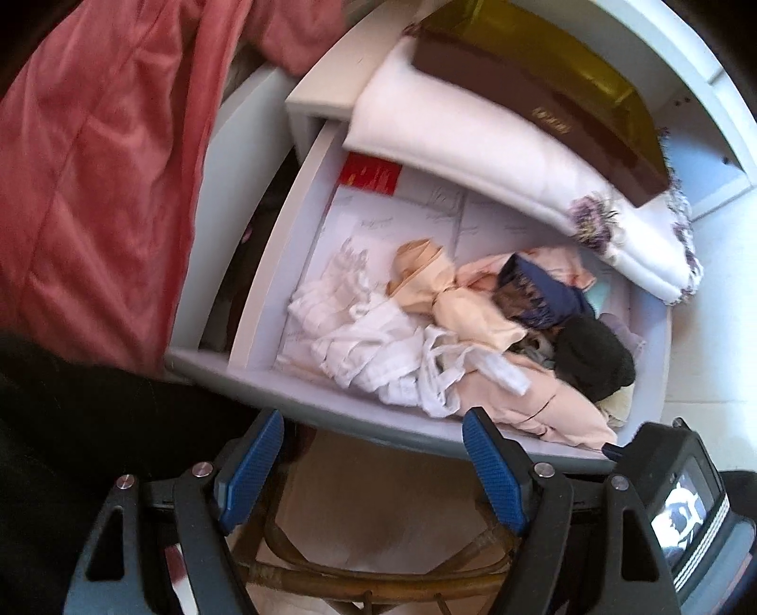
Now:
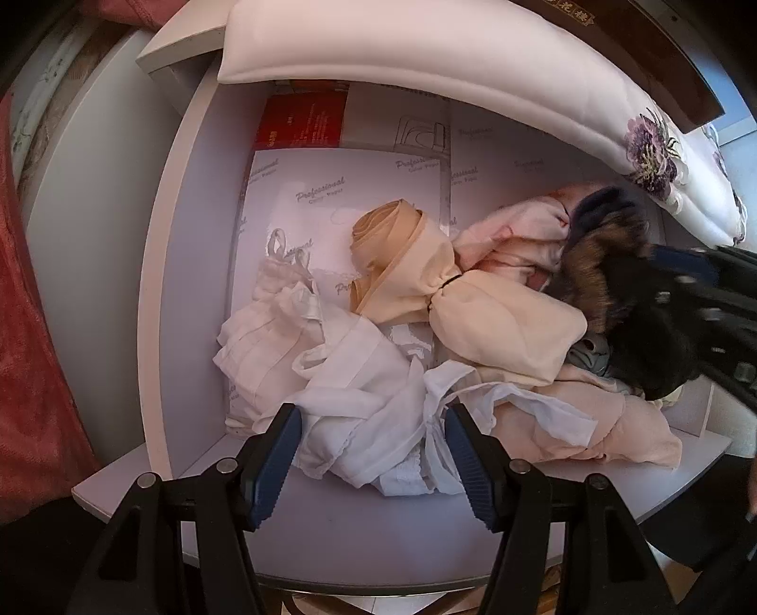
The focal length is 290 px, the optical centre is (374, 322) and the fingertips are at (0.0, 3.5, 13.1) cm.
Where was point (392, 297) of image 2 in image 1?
[414, 290]
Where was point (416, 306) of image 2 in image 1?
[426, 298]
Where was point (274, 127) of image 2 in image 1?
[352, 173]
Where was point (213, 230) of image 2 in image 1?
[305, 231]
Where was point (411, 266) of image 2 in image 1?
[429, 274]
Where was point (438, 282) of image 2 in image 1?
[442, 287]
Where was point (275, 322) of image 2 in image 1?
[338, 291]
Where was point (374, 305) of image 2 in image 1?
[401, 293]
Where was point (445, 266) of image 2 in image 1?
[448, 279]
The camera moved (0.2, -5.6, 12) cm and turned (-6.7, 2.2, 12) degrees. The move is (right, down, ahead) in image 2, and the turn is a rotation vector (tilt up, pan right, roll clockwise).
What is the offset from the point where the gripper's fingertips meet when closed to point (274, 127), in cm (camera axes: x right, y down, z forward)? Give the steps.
In image 1: (352, 173)
Lens distortion: too large to triangulate
Depth ~ 20.3 cm
Right of the camera ~ -8.9 cm
Down from the camera ~ -17.3 cm
Offset = (right, down, depth) - fingertips = (-8.9, -17.3, 20.3) - (0.0, 3.5, 13.1) = (-8.9, -20.8, 7.2) cm
Would the fingertips close on that exact spot? no
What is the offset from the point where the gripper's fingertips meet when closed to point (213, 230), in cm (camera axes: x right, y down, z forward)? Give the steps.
In image 1: (305, 231)
Lens distortion: too large to triangulate
Depth ~ 17.7 cm
Right of the camera ~ -11.6 cm
Down from the camera ~ -6.6 cm
Offset = (right, down, depth) - fingertips = (-11.6, -6.6, 17.7) - (0.0, 3.5, 13.1) = (-11.6, -10.1, 4.6) cm
Would the fingertips close on that exact spot? no
